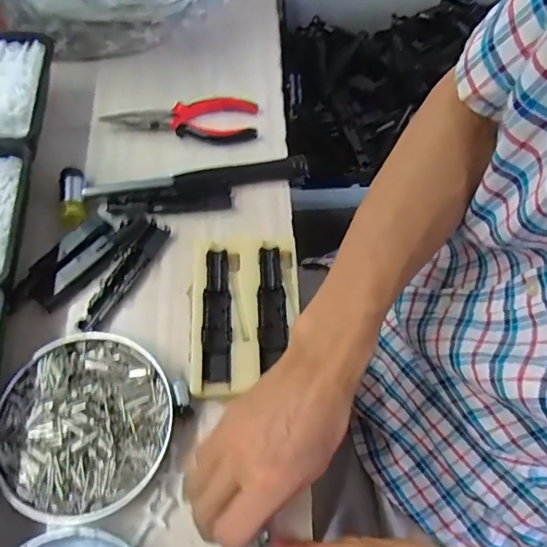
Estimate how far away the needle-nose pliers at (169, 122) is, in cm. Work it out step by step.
Opposite edges: (100, 117), (257, 116)
Actual span across the line of sight ≈ 16.1 cm
Span in pixels = √((257 - 100)² + (117 - 116)²) = 157 px
Focal length ≈ 460 px
Distance from the camera = focal length · actual span / span in pixels = 460 · 16.1 / 157 = 47.2 cm
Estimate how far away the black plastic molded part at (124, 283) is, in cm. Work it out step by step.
Opposite edges: (162, 226), (80, 331)
Actual span across the line of sight ≈ 12.1 cm
Span in pixels = √((162 - 80)² + (331 - 226)²) = 133 px
Distance from the camera = focal length · actual span / span in pixels = 460 · 12.1 / 133 = 41.8 cm
